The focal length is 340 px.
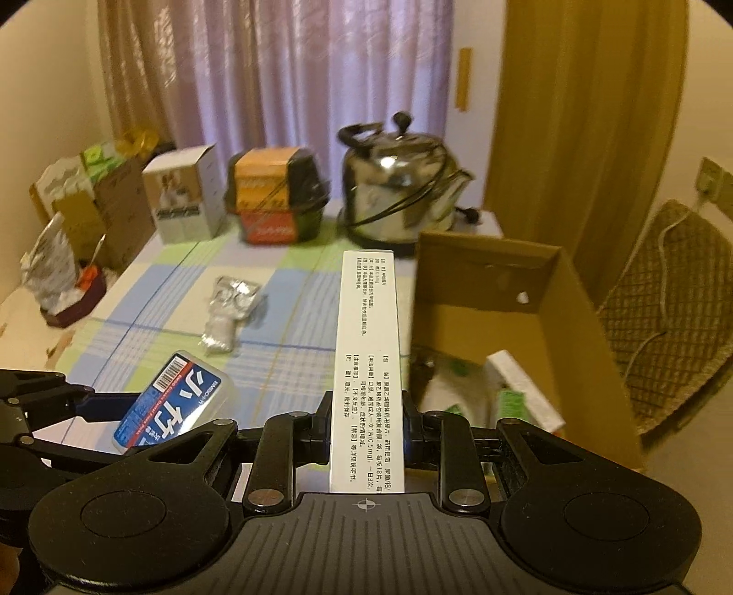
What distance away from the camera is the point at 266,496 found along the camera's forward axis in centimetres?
5.7

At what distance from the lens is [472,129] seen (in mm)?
816

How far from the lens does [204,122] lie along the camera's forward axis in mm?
1338

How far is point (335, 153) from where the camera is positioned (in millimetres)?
1526

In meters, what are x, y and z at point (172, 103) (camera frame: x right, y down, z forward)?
(-0.982, -1.081, 1.268)

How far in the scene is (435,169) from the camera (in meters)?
0.514

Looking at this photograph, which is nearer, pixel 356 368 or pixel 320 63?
pixel 356 368

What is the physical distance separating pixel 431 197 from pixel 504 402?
0.352 m

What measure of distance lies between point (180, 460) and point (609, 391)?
1.149 feet

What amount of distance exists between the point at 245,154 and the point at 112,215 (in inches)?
34.83

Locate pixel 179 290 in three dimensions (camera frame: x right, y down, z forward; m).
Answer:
(-0.340, -0.048, 0.553)

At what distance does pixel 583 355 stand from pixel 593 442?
102 millimetres

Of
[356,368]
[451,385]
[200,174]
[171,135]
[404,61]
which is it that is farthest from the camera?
[171,135]

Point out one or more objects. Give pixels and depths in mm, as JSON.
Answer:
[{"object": "white carton", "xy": [369, 366], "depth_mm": 112}, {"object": "cardboard box", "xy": [577, 293], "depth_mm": 364}]

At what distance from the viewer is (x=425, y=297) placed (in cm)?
52.0

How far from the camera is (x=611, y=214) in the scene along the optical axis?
70.9cm

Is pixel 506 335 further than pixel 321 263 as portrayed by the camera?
No

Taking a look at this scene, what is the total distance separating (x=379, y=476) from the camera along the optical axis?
0.296 ft
